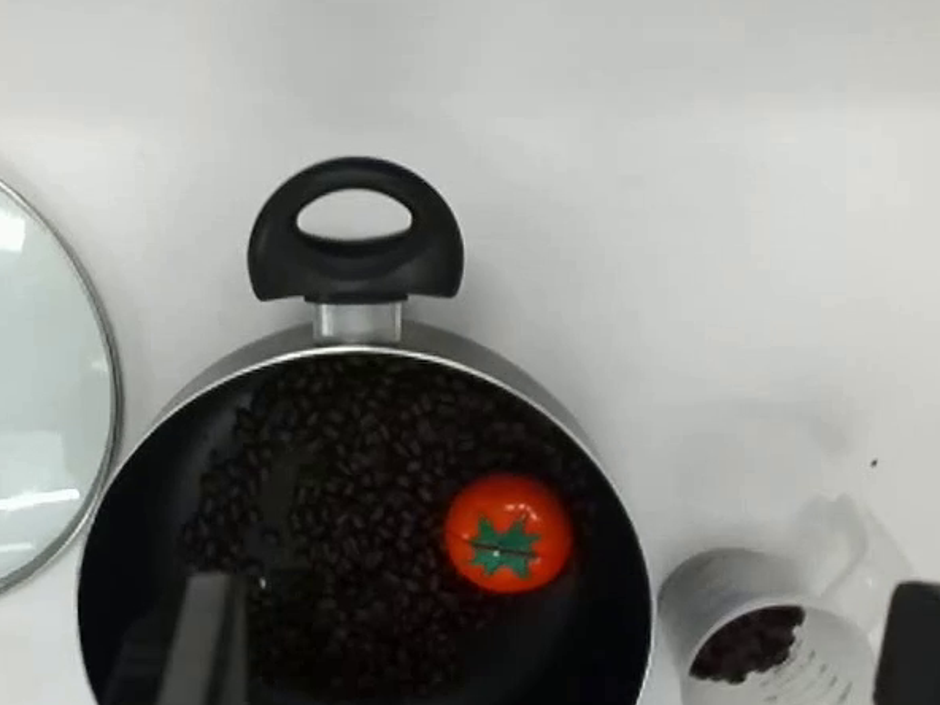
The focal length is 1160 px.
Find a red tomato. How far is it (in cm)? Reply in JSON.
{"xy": [508, 534], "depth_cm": 54.4}
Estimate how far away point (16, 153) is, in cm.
55.4
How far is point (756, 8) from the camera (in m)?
0.50
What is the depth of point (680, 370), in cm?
55.8
